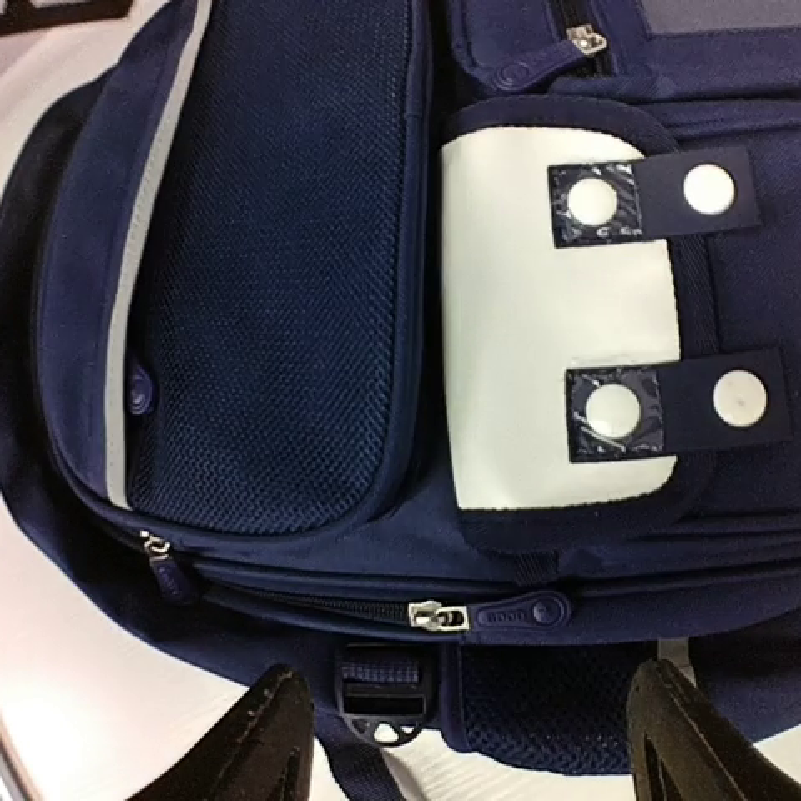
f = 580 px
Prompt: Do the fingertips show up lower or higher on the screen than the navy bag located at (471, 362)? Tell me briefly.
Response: In the image, the fingertips appear lower than the navy bag located at (471, 362).

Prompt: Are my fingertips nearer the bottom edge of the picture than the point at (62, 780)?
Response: No.

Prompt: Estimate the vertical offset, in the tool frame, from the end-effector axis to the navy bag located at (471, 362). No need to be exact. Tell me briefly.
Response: You'd move 3 centimeters up.

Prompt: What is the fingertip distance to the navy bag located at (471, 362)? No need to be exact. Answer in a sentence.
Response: The distance from the fingertips to the navy bag located at (471, 362) is 8 centimeters.

